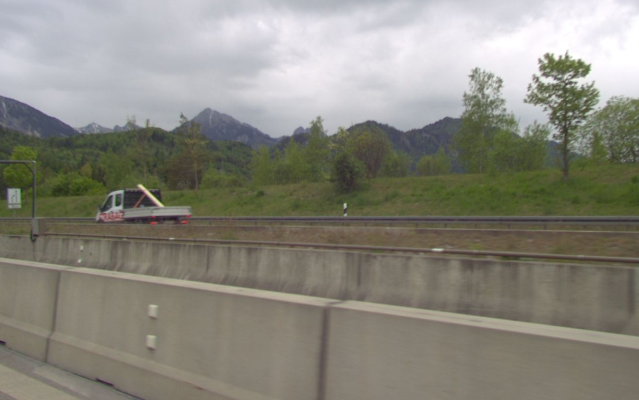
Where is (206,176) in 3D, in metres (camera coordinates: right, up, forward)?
(-11.16, 2.22, 52.83)

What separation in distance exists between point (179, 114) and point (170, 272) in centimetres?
4661

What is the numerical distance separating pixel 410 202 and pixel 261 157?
792 inches

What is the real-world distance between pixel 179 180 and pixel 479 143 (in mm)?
30858

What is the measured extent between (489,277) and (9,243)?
48.5ft

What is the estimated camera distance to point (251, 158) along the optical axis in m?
50.9

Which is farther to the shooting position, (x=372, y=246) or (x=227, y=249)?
(x=227, y=249)

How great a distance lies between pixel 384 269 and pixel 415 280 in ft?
1.64

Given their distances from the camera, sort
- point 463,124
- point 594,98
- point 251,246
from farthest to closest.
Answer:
1. point 463,124
2. point 594,98
3. point 251,246

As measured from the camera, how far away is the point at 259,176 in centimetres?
5173

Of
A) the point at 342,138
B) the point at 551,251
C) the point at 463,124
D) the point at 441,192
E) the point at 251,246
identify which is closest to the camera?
the point at 551,251

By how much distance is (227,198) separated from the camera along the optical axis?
43436 mm

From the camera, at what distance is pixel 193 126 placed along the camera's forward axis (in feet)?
181

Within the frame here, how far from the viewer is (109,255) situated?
12.1 m

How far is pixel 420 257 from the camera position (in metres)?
6.95

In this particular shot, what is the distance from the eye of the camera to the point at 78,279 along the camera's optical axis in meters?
11.9

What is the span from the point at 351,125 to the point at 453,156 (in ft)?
27.0

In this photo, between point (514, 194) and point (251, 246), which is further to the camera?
point (514, 194)

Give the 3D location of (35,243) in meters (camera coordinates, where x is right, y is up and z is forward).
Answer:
(-7.84, -1.18, 14.76)

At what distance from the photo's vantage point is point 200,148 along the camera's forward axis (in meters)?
55.9

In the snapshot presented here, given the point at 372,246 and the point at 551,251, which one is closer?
the point at 551,251

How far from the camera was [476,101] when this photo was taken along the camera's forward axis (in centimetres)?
3923

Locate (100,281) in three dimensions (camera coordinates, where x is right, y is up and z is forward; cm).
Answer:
(-475, -172, 1157)
